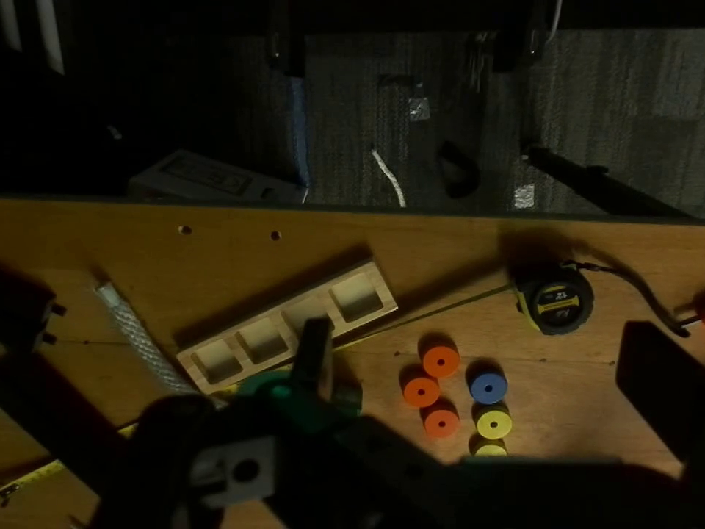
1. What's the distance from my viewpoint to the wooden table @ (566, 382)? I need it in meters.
0.526 m.
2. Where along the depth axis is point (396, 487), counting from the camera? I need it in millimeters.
80 mm.
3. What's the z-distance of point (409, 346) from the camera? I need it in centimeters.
52.1 cm.
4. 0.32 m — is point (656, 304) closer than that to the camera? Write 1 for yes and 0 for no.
0
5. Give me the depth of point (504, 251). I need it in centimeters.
47.6 cm.
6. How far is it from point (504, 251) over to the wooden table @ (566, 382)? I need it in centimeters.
15.8 cm.
